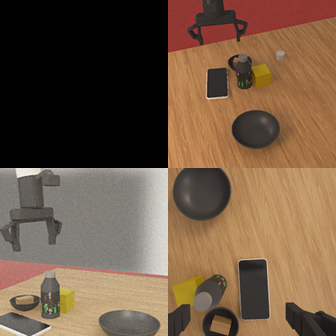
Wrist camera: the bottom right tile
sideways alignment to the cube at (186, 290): left 0.117 m
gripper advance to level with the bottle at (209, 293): 0.096 m
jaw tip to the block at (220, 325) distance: 0.207 m
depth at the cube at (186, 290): 0.292 m
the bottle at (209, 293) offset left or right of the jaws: left 0.052 m
